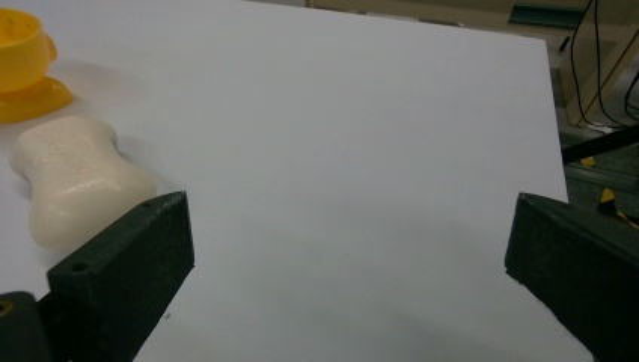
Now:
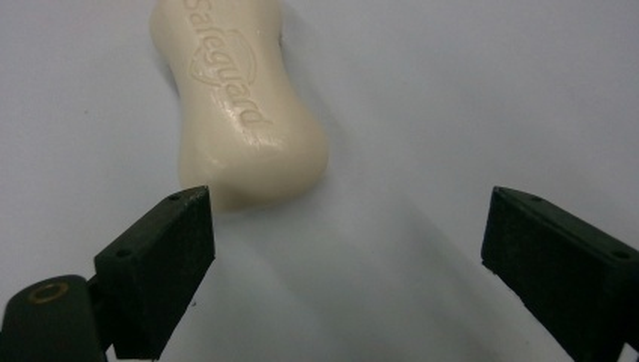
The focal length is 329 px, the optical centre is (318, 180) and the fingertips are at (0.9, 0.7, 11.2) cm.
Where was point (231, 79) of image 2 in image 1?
[69, 157]
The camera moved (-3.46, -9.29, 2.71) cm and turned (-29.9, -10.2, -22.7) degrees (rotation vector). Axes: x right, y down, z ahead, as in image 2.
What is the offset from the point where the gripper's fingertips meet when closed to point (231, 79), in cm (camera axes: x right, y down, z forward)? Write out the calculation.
Match in image 1: (69, 157)
Lens distortion: small
Corrected for the turn = (69, 157) rotated by (29.9, 10.2, 22.7) degrees = (166, -129)
Disparity in y = -129 - 79 = -208 px
Pixels from centre = -129 - 180 = -309 px
Depth = (focal length * move down - pixels from centre * move ahead) / disparity = (329 * (-9.29) - (-309) * 2.71) / (-208) = (-3056.41 - (-837.39)) / (-208) = -2219.02 / (-208) = 10.7 cm
Right of the camera = (x - centre x) * depth / focal length = (231 - 318) * 10.7 / 329 = -2.8 cm
Down from the camera = (y - centre y) * depth / focal length = (79 - 180) * 10.7 / 329 = -3.3 cm
Offset = (right, down, depth) - fingertips = (-2.8, -3.3, 10.7) - (0.9, 0.7, 11.2) = (-3.7, -4.0, -0.5) cm
Is that point where the fingertips would close? no
